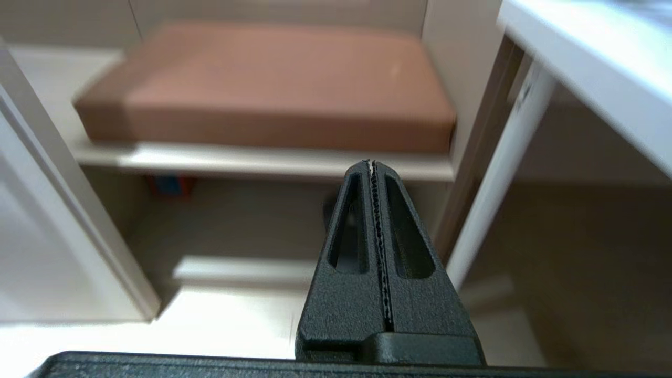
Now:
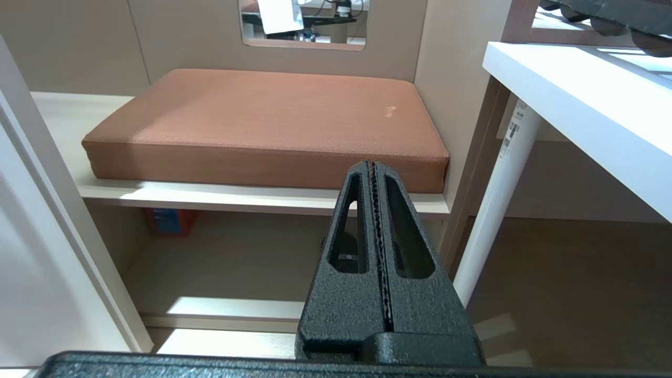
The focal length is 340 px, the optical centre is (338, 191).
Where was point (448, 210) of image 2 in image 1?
[453, 174]
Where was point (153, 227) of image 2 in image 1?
[154, 189]
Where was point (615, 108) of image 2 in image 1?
[646, 73]
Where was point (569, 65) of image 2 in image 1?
[595, 21]
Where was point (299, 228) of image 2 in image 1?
[301, 190]
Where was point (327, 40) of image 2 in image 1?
out of view
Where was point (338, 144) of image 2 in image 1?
[340, 106]
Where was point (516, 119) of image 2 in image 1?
[530, 79]
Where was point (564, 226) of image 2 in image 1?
[568, 188]
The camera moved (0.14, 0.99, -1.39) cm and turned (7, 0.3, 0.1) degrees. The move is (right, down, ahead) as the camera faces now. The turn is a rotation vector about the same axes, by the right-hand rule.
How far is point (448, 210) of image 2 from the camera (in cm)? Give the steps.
In image 1: (453, 174)
Lens distortion: small
With the camera's turn undone = (453, 174) rotated by (-7, -0.3, -0.1) degrees = (451, 215)
Disparity in y = 215 − 210 = 5 px, too small to triangulate
Estimated depth ≈ 61.6 cm
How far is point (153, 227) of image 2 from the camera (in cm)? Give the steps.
In image 1: (154, 189)
Lens distortion: small
With the camera's turn undone = (154, 189) rotated by (-7, -0.3, -0.1) degrees = (150, 231)
Disparity in y = 231 − 227 = 4 px, too small to triangulate
Estimated depth ≈ 96.0 cm
